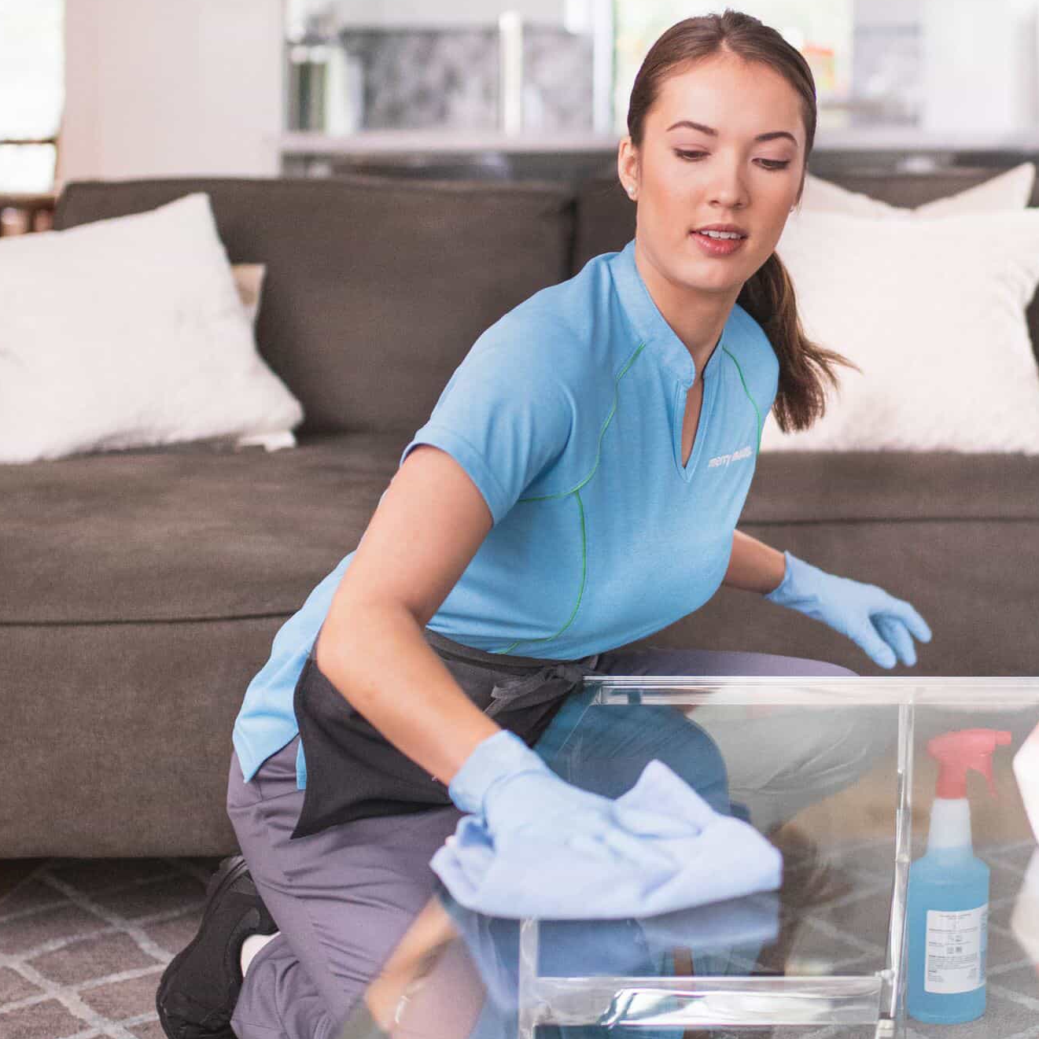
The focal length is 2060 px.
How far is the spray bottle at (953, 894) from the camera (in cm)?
130.5
